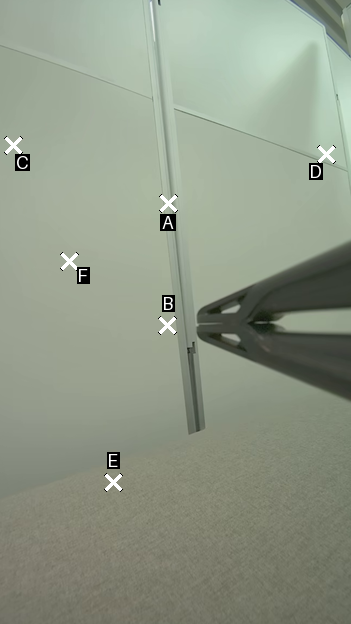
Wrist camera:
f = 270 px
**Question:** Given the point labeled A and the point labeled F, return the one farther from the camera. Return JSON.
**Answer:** {"estimate": "point labeled A"}

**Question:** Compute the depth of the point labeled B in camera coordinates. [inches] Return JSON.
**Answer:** {"estimate_in": 21.2}

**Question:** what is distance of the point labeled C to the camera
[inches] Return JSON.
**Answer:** {"estimate_in": 15.8}

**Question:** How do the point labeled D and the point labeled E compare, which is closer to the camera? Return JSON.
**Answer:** {"estimate": "point labeled E"}

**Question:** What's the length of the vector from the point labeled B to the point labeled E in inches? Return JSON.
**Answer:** {"estimate_in": 11.9}

